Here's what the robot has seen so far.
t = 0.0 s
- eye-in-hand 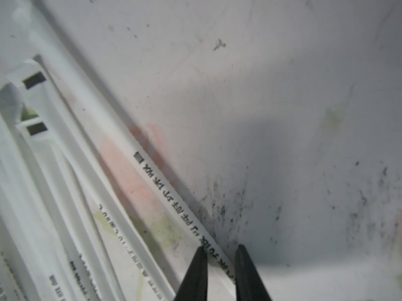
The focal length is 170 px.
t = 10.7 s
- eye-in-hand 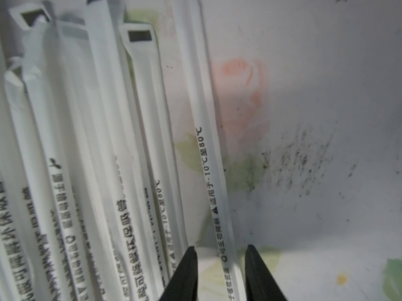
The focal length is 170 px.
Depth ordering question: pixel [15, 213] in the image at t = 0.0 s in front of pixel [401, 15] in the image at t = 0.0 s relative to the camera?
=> No.
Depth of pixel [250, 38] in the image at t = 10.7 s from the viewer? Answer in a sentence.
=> From where the picture was taken, pixel [250, 38] in the image at t = 10.7 s is about 8.6 cm away.
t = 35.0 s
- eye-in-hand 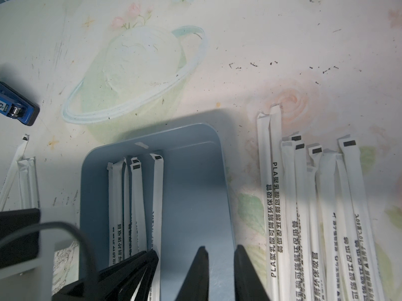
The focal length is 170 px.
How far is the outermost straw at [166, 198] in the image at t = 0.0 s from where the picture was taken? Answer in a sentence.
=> In camera coordinates, the outermost straw at [166, 198] in the image at t = 0.0 s has a depth of 9.5 cm.
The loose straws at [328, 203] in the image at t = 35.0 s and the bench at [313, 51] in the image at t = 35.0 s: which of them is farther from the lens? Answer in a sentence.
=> For the loose straws at [328, 203] in the image at t = 35.0 s versus the bench at [313, 51] in the image at t = 35.0 s, the deeper object is the bench.
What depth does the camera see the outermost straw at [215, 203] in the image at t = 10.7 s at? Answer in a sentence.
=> The camera sees the outermost straw at [215, 203] in the image at t = 10.7 s at a depth of 9.9 cm.
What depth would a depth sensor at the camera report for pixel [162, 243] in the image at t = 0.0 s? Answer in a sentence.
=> The camera's distance to pixel [162, 243] in the image at t = 0.0 s comes out to 9.8 cm.
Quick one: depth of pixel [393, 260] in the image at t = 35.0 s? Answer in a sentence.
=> The distance between the lens and pixel [393, 260] in the image at t = 35.0 s is 14.3 cm.
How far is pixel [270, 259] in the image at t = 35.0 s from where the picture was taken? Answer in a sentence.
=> Pixel [270, 259] in the image at t = 35.0 s sits 17.4 cm from the camera.
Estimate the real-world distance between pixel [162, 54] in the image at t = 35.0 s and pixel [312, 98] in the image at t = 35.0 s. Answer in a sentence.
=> The distance separating pixel [162, 54] in the image at t = 35.0 s and pixel [312, 98] in the image at t = 35.0 s is roughly 22.8 cm.
